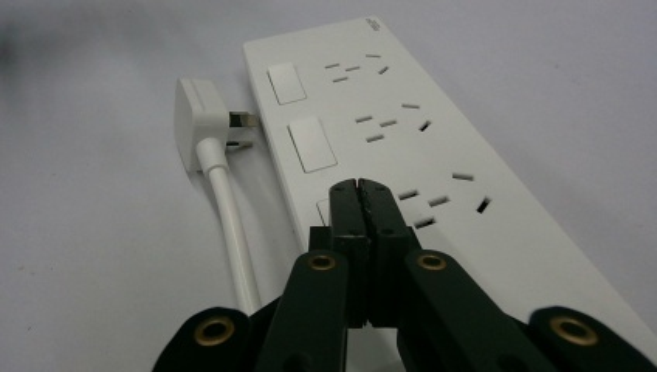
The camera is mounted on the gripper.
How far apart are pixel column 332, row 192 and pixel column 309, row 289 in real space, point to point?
37mm.
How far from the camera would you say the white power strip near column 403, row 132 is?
143mm.
